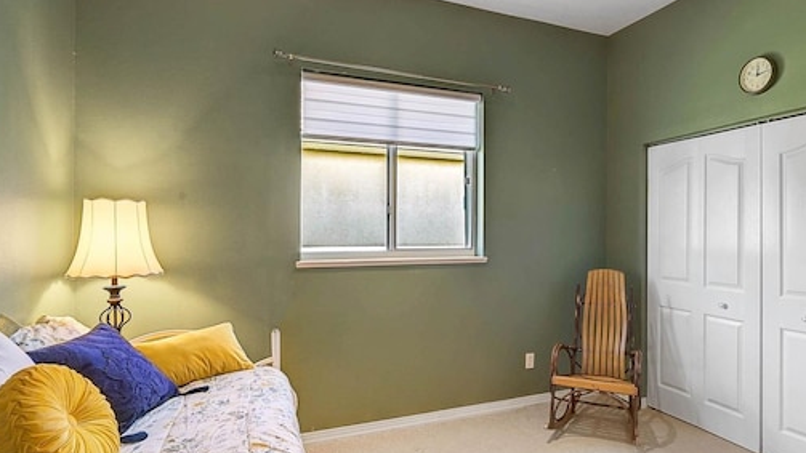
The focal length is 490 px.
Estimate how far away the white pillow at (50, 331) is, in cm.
192.6
